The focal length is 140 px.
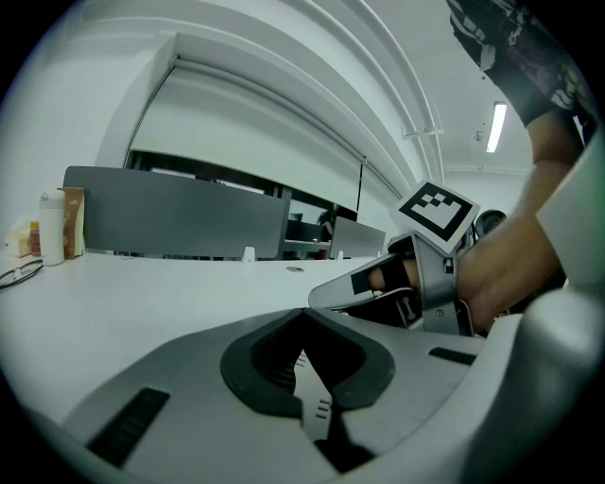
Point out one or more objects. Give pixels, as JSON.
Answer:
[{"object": "white bottle", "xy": [53, 227]}]

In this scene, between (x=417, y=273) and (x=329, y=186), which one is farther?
(x=329, y=186)

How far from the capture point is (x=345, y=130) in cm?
100.6

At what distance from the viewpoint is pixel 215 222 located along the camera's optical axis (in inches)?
16.11

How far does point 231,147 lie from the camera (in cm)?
63.6

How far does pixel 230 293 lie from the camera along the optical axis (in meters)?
0.264

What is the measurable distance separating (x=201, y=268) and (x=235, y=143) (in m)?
0.678

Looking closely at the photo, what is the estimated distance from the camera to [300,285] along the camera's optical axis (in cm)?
38.0

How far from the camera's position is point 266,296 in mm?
286

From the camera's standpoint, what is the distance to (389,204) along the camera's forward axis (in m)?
1.965

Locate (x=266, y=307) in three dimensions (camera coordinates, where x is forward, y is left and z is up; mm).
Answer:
(245, 65, -125)

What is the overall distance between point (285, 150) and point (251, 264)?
0.754m

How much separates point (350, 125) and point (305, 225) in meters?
0.914

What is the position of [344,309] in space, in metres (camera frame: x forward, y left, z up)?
(0.125, -0.041, -0.066)

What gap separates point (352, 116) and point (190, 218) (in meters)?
1.283

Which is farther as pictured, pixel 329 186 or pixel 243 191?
pixel 329 186

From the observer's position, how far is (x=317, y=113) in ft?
2.818

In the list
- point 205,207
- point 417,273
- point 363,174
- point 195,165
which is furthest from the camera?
point 363,174
